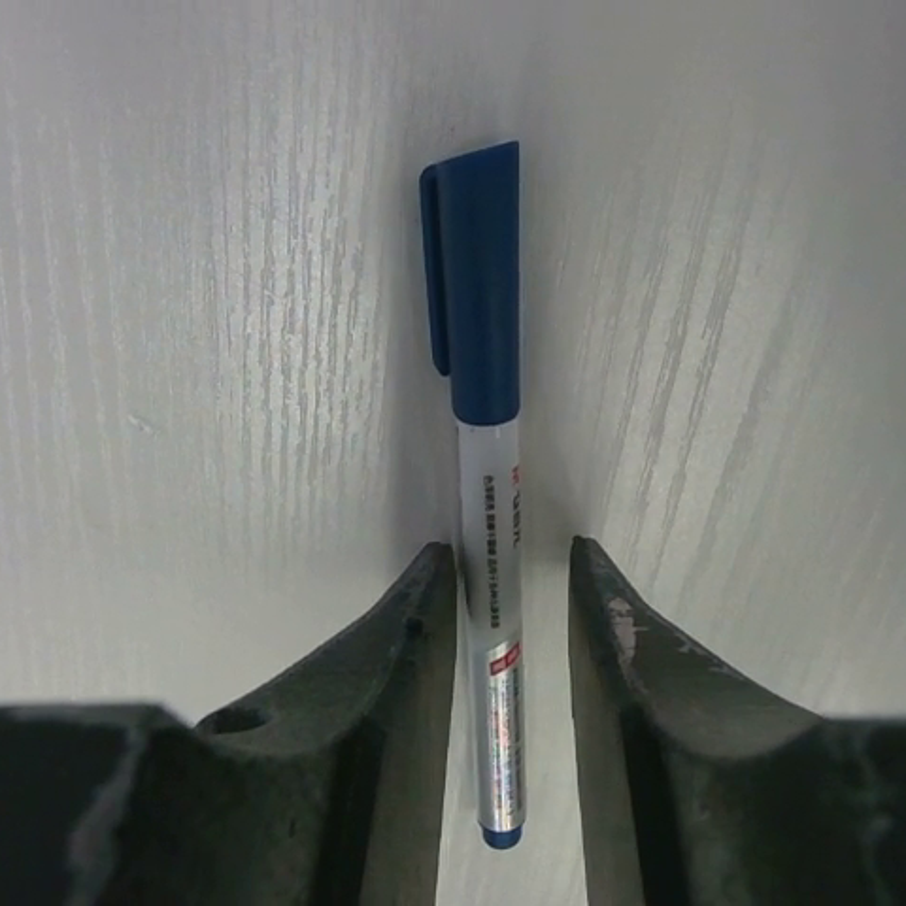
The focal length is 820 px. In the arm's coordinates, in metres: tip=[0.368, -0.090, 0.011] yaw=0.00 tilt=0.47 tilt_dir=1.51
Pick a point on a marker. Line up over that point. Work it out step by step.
Marker: pixel (487, 376)
Going straight down, the gripper lands at: (510, 557)
Offset right in the picture ≈ -0.004 m
Offset up in the picture ≈ 0.037 m
Picture right, in the arm's axes = (cos(yaw), sin(yaw)) = (cos(0.00), sin(0.00)) = (1.000, 0.000)
Picture up, in the arm's axes = (-sin(yaw), cos(yaw)) = (0.000, 1.000)
Move = offset right · picture right + offset up · picture up = -0.004 · (1.000, 0.000) + 0.037 · (0.000, 1.000) = (-0.004, 0.037) m
New position = tip + move = (0.368, -0.090) + (-0.004, 0.037) = (0.364, -0.053) m
Distance to move = √((-0.004)² + 0.037²) = 0.037 m
Lined up before moving (within 0.02 m)? 0.037 ≥ 0.02, so no
